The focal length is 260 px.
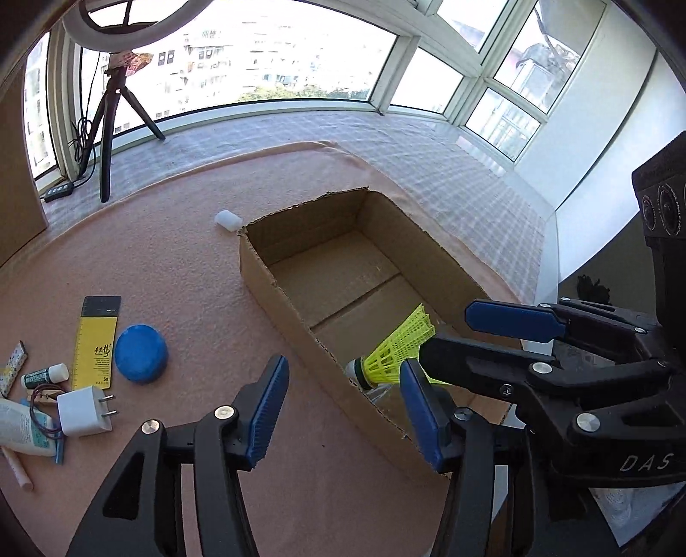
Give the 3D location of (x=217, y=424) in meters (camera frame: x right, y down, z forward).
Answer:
(-0.039, 0.040, 0.066)

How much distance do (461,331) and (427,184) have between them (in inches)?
13.76

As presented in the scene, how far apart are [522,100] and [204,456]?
1795mm

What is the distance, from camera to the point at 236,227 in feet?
0.888

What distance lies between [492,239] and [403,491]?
0.477m

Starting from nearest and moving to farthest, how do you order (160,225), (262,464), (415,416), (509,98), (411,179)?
(415,416) < (262,464) < (160,225) < (411,179) < (509,98)

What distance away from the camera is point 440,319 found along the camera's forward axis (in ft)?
0.997

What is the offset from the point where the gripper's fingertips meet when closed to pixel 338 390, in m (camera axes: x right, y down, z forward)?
(-0.005, 0.036, 0.055)

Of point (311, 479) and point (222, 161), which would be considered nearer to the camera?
point (311, 479)

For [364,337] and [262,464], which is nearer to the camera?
[262,464]

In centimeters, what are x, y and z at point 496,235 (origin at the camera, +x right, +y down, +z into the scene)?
(32.1, -12.2, 48.6)

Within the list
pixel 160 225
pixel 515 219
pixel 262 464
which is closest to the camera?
pixel 262 464

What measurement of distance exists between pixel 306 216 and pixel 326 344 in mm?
131

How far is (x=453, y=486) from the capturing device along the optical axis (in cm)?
4.9

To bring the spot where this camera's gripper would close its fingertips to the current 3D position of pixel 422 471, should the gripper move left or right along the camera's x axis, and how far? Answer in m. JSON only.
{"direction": "right", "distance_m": 0.059}

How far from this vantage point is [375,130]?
0.620 meters

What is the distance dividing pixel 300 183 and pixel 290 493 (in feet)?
1.214

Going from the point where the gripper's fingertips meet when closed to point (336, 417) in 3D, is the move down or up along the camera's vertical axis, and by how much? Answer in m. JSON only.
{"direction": "down", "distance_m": 0.065}

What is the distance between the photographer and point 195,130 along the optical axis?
37.9cm

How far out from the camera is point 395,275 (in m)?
0.300

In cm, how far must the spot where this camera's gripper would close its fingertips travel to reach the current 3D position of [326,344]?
10.2

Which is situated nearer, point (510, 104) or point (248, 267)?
point (248, 267)

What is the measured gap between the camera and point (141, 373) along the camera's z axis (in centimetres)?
15.4

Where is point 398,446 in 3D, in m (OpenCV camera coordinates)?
(0.038, 0.108, 0.162)

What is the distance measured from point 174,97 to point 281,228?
0.445 meters

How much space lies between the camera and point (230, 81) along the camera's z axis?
1.338 ft

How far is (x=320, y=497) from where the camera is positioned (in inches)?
6.09
